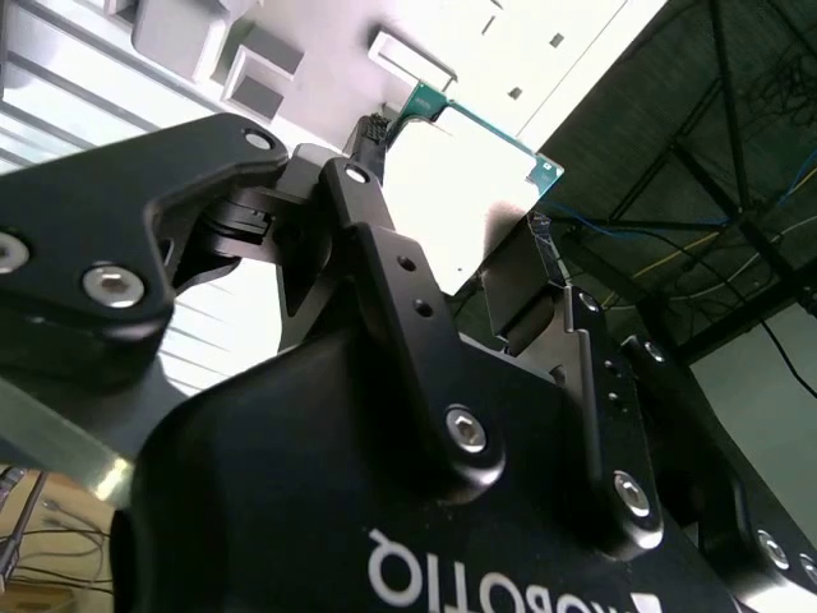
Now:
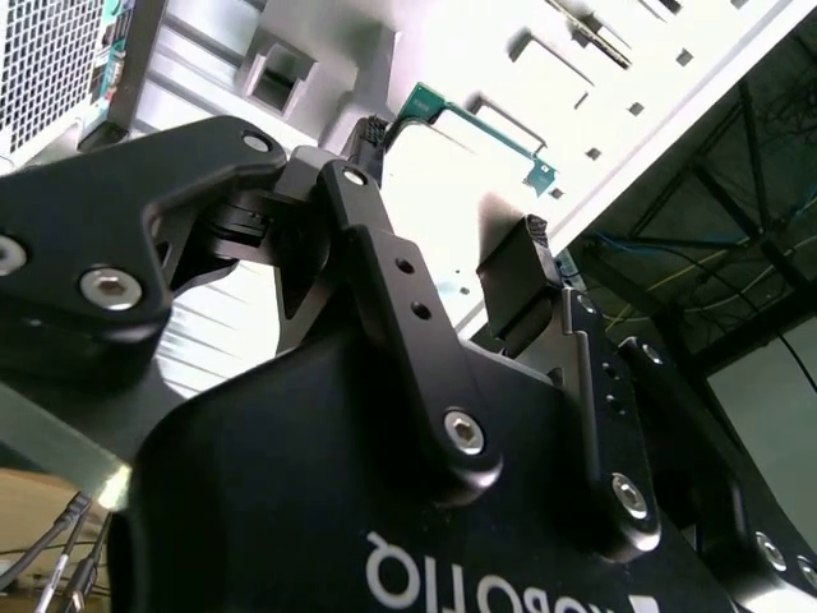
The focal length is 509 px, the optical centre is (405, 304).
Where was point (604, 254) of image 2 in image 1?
[585, 239]
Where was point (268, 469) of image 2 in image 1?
on the gripper
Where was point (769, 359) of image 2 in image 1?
[751, 346]
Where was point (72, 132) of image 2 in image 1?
out of view
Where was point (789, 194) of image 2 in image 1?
[774, 178]
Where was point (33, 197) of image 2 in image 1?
on the gripper
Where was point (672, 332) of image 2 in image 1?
[656, 320]
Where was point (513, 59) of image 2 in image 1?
out of view
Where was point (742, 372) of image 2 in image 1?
[725, 359]
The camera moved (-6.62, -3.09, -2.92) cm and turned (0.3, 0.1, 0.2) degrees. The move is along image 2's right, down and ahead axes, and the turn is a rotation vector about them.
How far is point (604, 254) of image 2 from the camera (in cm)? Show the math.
Match in image 1: (585, 239)
Lens distortion: small
Without the rotation = (585, 239) rotated by (-0.3, -0.1, -0.2) degrees = (584, 241)
Disparity in x = 584 - 604 = -20 px
Pixels from centre = 584 - 405 = 179 px
Depth = (focal length × move right - pixels from centre × move ahead) / disparity = (509 × (-6.62) - 179 × (-2.92)) / (-20) = (-3369.58 - (-522.68)) / (-20) = -2846.9 / (-20) = 142.3 cm
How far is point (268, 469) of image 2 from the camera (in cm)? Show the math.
Match in image 1: it moves with the camera, so can't triangulate
Estimated depth ≈ 6.0 cm
